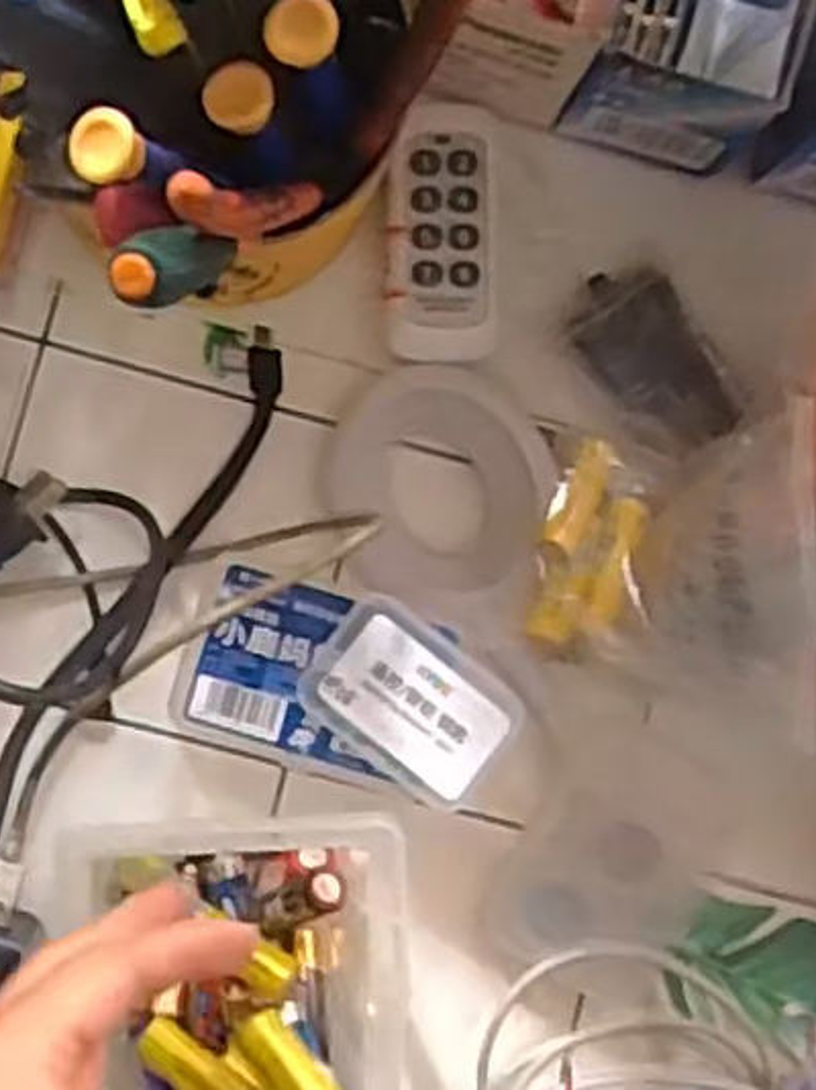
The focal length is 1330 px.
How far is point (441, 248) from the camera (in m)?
0.456
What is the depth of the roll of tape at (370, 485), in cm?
44.9
